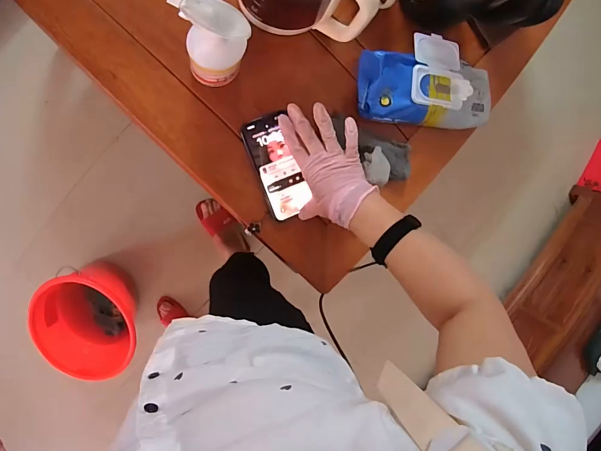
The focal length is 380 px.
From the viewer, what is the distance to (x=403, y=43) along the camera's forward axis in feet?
1.92

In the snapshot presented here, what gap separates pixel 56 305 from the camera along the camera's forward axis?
3.229 ft

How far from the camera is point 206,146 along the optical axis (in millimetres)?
545

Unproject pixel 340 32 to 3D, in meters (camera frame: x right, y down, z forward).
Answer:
(0.064, -0.288, 0.509)

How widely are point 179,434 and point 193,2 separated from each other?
0.38 metres

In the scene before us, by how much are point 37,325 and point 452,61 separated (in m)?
1.19

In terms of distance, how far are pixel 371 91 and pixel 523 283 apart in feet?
4.30

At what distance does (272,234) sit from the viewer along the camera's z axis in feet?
1.98

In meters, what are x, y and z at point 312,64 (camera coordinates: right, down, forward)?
(0.022, -0.256, 0.560)

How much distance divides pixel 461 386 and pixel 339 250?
1.390ft

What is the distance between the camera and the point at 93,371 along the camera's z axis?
894 millimetres

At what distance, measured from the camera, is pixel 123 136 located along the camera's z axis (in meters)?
1.05

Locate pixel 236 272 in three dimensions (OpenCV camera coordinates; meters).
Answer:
(-0.149, 0.109, 0.867)

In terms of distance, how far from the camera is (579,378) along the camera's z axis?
1.18 metres

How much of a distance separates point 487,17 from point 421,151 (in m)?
0.27

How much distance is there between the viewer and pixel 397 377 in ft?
0.81

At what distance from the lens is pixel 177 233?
1172mm

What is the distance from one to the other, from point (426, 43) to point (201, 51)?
35.2 centimetres
